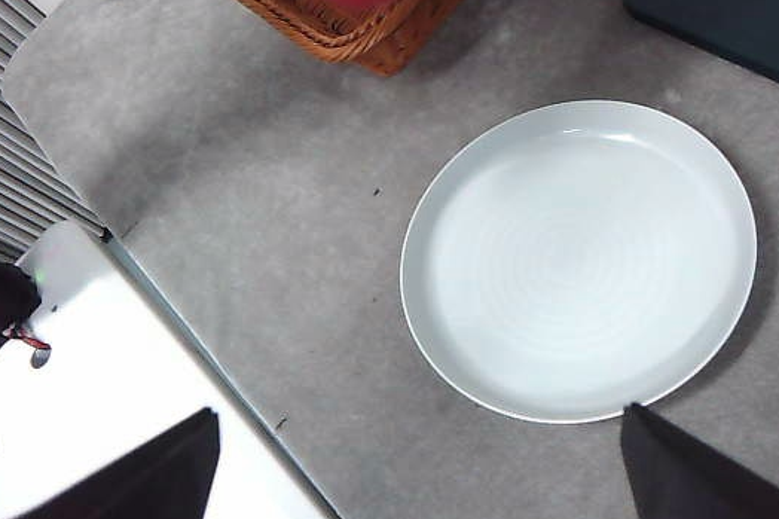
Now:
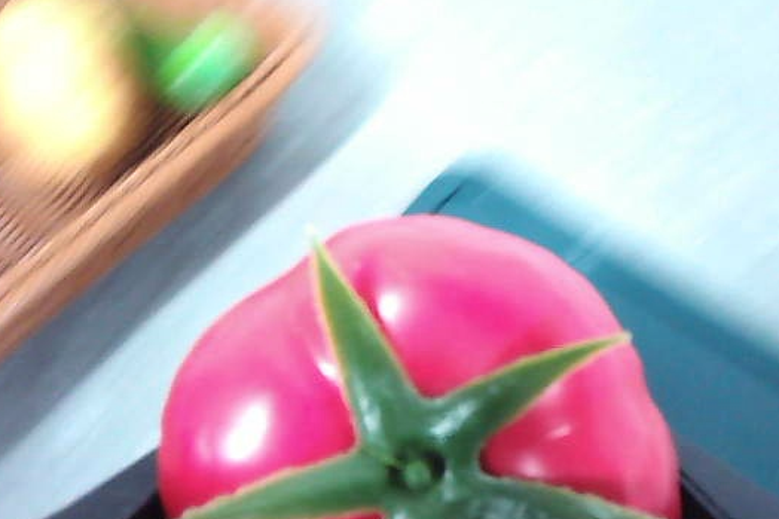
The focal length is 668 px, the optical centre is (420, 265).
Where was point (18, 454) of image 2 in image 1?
[461, 66]
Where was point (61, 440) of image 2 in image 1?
[486, 56]
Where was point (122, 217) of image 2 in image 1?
out of view
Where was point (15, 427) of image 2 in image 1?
[458, 54]
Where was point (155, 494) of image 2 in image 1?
on the gripper
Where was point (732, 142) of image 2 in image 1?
out of view
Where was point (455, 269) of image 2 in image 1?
out of view
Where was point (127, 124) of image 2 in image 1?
out of view
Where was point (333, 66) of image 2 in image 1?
out of view
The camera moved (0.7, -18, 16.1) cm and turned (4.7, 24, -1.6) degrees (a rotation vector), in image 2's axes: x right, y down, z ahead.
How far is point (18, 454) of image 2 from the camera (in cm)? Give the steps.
Same point in image 1: (461, 66)
Lens distortion: small
With the camera's turn undone = (461, 66) rotated by (-4.7, -24, 1.6) degrees = (178, 112)
Disparity in y = 112 − 454 = -342 px
Pixels from centre = 112 − 265 = -153 px
Depth = (focal length × move down − pixels from centre × move ahead) ÷ disparity = (668 × (-18) − (-153) × 16.1) ÷ (-342) = (-12024 − (-2463.3)) ÷ (-342) = -9560.7 ÷ (-342) = 28.0 cm
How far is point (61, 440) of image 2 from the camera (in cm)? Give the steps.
Same point in image 1: (486, 56)
Lens distortion: small
With the camera's turn undone = (486, 56) rotated by (-4.7, -24, 1.6) degrees = (205, 105)
Disparity in y = 105 − 440 = -335 px
Pixels from centre = 105 − 265 = -160 px
Depth = (focal length × move down − pixels from centre × move ahead) ÷ disparity = (668 × (-18) − (-160) × 16.1) ÷ (-335) = (-12024 − (-2576)) ÷ (-335) = -9448 ÷ (-335) = 28.2 cm
